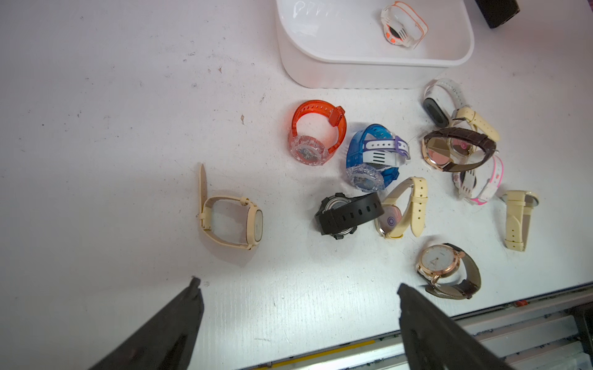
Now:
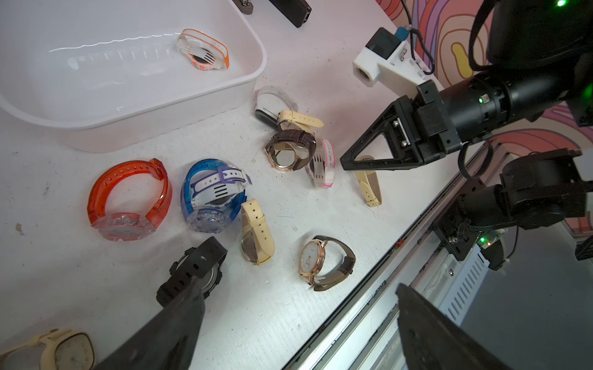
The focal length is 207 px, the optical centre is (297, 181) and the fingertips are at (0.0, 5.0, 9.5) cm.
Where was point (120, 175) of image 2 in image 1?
[311, 109]
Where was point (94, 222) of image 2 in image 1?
[295, 136]
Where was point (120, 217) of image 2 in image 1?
[312, 141]
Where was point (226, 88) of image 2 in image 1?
[419, 66]
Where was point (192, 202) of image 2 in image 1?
[361, 155]
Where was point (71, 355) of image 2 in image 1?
[257, 223]
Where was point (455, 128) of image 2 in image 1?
out of view
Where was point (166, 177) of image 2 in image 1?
[344, 126]
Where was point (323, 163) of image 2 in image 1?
[475, 178]
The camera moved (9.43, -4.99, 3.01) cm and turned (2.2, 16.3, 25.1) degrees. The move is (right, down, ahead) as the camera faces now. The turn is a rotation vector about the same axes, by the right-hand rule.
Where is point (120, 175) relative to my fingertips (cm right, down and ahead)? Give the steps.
Same point in image 1: (311, 109)
Lens distortion: small
With the camera's turn undone = (311, 109) rotated by (-2.2, -16.3, -25.1) degrees = (222, 129)
Shift in x = 222 - 120 = 102 px
Pixels from centre = 222 - 297 = -75 px
Depth = (focal length * move right - pixels from centre * move ahead) / shift = (207 * 9.43 - (-75) * 3.01) / 102 = (1952.01 - (-225.75)) / 102 = 2177.76 / 102 = 21.4 cm
Right of the camera = (x - centre x) * depth / focal length = (120 - 297) * 21.4 / 207 = -18.3 cm
Down from the camera = (y - centre y) * depth / focal length = (175 - 181) * 21.4 / 207 = -0.6 cm
From the fingertips = (right, down, depth) - fingertips = (-18.3, -0.6, 21.4) - (0.0, 5.0, 9.5) = (-18.3, -5.6, 11.9) cm
Is that point where the fingertips would close? no
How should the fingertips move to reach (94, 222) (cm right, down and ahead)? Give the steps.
Same point in image 1: (295, 136)
Lens distortion: small
With the camera's turn undone = (295, 136) rotated by (-2.2, -16.3, -25.1) degrees = (218, 160)
Shift in x = 218 - 94 = 124 px
Pixels from centre = 218 - 297 = -79 px
Depth = (focal length * move right - pixels from centre * move ahead) / shift = (207 * 9.43 - (-79) * 3.01) / 124 = (1952.01 - (-237.79)) / 124 = 2189.8 / 124 = 17.7 cm
Right of the camera ≈ -17.3 cm
Down from the camera ≈ 3.2 cm
From the fingertips = (right, down, depth) - fingertips = (-17.3, 3.2, 17.7) - (0.0, 5.0, 9.5) = (-17.3, -1.8, 8.2) cm
Is that point where the fingertips would close? no
